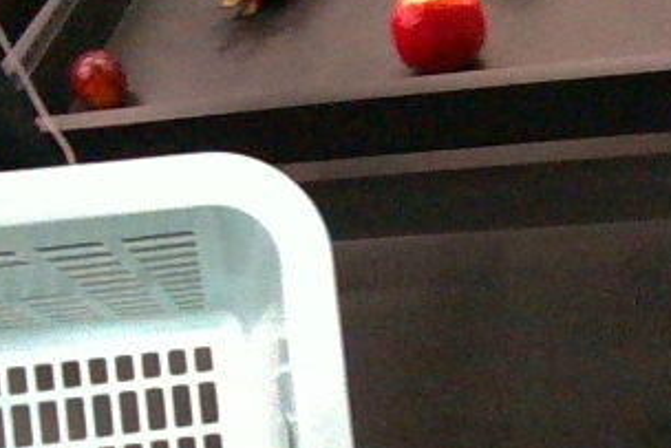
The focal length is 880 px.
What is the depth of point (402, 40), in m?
0.861
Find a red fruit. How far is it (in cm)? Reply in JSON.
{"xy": [440, 23], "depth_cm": 84.0}
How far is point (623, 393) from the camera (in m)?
0.602
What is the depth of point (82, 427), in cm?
45.9
